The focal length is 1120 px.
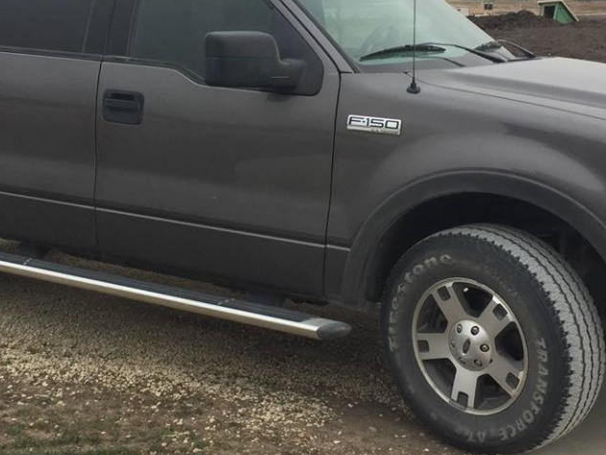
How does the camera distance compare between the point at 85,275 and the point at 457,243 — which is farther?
the point at 85,275

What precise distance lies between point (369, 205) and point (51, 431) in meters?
1.55

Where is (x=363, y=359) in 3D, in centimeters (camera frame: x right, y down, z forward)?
(29, 64, 544)

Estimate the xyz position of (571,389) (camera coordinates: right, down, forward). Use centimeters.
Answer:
(93, 56, 396)

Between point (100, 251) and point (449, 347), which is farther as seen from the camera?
point (100, 251)

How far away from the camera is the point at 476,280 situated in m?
4.11

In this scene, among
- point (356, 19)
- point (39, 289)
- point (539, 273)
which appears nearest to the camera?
point (539, 273)

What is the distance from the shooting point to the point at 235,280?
477 centimetres

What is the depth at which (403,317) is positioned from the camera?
4.32 m

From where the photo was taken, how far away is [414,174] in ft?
13.8

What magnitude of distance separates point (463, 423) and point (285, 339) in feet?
5.31

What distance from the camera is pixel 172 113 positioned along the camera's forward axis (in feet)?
15.4

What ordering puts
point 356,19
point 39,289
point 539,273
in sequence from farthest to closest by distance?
1. point 39,289
2. point 356,19
3. point 539,273

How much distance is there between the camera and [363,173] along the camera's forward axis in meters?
4.34

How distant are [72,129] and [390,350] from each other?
1.75 meters

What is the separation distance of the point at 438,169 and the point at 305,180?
57 centimetres

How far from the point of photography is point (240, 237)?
4.64 m

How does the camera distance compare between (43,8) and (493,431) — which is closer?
(493,431)

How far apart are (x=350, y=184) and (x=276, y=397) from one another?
3.48 ft

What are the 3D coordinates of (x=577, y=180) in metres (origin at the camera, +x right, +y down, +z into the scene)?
(0.95, -0.17, 3.93)

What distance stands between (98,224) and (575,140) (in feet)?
7.13

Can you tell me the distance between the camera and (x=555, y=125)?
13.2ft

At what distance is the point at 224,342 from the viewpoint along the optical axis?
5591 mm
